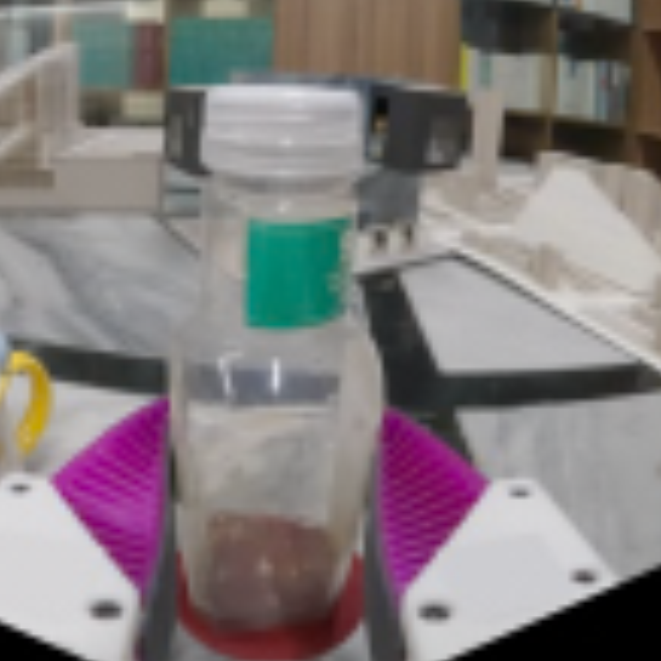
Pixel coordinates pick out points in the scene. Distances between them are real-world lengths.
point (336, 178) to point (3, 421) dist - 0.176 meters
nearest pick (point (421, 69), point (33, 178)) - Point (33, 178)
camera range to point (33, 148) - 0.667 meters
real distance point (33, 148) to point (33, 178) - 0.051 meters
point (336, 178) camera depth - 0.118 meters
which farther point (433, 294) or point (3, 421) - Point (433, 294)
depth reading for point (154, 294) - 0.498 meters
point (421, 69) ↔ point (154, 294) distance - 1.846 meters
